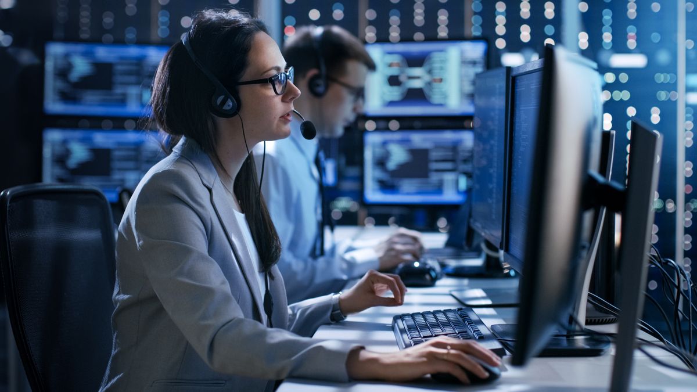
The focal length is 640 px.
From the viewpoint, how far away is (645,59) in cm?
343

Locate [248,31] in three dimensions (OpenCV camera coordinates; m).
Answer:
(-0.19, -0.32, 1.23)

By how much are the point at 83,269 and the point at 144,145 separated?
1.49 m

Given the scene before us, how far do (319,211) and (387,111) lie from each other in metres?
0.62

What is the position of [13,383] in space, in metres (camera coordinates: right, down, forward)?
(-1.20, 0.67, 2.28)

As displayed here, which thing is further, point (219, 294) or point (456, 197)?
point (456, 197)

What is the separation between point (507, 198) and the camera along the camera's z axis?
4.05 ft

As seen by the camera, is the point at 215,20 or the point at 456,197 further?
the point at 456,197

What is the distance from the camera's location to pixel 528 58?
127 inches

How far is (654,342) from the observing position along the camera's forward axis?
3.53 ft

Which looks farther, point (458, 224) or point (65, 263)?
point (458, 224)

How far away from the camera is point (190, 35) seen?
1.20 metres

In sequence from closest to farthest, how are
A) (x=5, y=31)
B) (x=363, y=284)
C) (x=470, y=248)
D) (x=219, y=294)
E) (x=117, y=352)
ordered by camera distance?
(x=219, y=294)
(x=117, y=352)
(x=363, y=284)
(x=470, y=248)
(x=5, y=31)

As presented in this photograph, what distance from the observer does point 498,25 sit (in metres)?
3.74

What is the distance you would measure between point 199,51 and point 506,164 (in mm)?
630

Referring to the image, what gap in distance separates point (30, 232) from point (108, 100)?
67.0 inches

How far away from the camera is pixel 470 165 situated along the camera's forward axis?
2.47 metres

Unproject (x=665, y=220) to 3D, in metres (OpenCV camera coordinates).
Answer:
(1.58, 0.12, 3.18)

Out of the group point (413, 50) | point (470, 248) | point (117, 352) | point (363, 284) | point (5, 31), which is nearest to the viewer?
point (117, 352)

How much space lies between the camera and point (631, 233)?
0.75 metres

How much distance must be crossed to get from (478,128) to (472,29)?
2.21 meters

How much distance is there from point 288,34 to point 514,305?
2608 mm

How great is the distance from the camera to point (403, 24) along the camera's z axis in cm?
383
